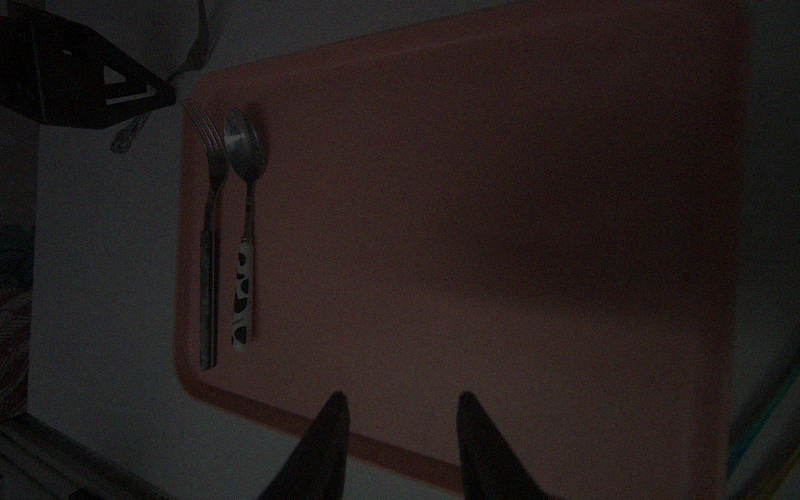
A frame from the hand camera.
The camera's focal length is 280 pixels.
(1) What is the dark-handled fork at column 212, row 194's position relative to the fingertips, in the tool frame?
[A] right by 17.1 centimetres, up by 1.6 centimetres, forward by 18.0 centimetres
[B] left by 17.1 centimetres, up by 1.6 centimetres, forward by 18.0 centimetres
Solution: B
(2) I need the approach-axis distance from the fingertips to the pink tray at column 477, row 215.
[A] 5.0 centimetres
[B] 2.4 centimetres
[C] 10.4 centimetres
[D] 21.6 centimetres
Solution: C
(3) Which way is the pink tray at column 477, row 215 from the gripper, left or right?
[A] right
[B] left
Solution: A
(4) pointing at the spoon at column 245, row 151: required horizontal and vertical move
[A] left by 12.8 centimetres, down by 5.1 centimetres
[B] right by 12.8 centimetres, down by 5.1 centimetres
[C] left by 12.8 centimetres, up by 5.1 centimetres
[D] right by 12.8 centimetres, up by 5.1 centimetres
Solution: C
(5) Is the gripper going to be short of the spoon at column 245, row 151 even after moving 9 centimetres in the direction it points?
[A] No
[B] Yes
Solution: B
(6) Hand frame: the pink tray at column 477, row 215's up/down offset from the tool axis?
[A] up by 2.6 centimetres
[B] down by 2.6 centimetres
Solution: A
